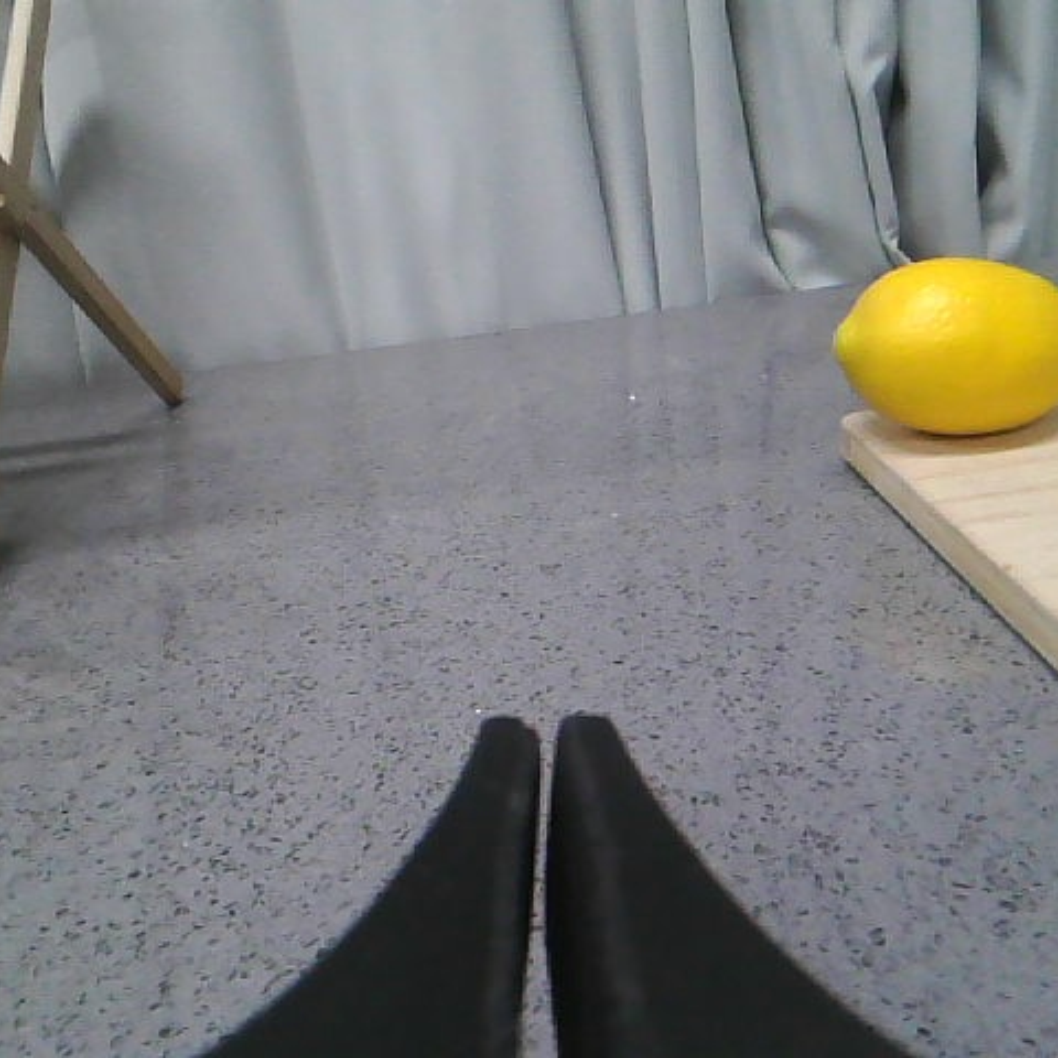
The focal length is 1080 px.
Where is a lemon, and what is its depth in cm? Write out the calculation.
Location: (955, 342)
Endpoints: (961, 258), (961, 433)
Size in the image = 433 - 258 = 175 px
Physical size: about 6.1 cm
Distance from the camera = focal length * physical size / size in the image = 1080 * 6.1 / 175 = 37.6 cm
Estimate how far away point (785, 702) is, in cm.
29.4
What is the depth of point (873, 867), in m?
0.234
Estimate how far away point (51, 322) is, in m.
0.745
